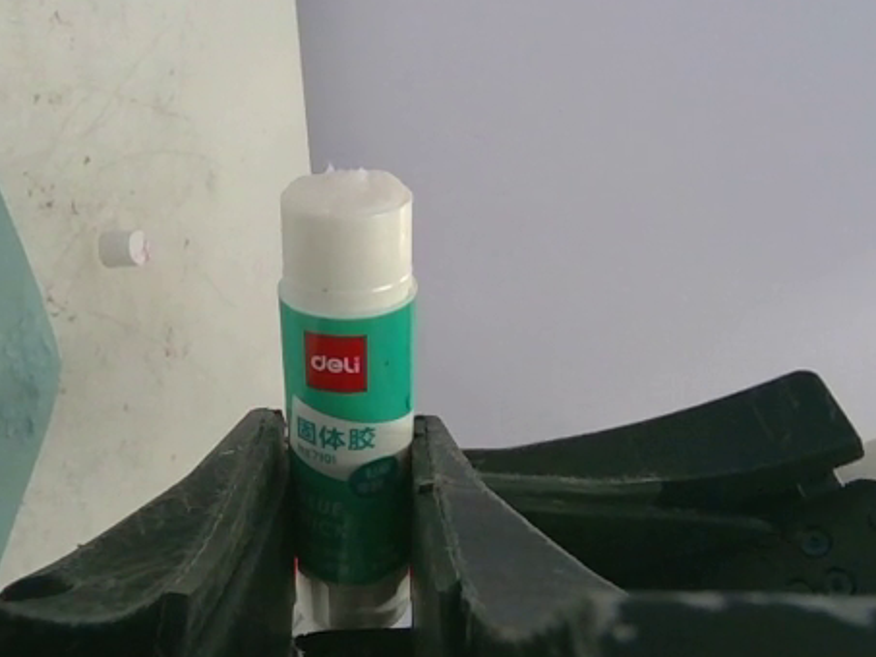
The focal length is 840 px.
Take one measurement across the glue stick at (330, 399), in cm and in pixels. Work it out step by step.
True span ~ 1.8 cm
Edge pixels: (287, 399), (412, 399)
Apparent span = 412 - 287 = 125 px
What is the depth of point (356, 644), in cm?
13.1
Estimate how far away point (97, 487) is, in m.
0.460
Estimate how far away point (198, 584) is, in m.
0.076
